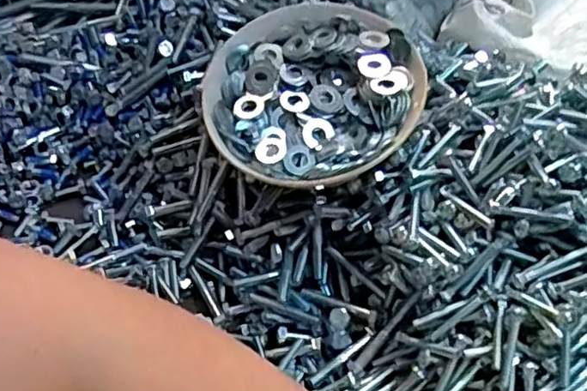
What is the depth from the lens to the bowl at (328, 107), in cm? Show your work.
Edges: (201, 92), (427, 92)
True size across the line of sight: about 15.0 cm
Apparent size = 427 - 201 = 226 px
Focal length: about 630 px
Distance = focal length * true size / apparent size = 630 * 15.0 / 226 = 41.8 cm
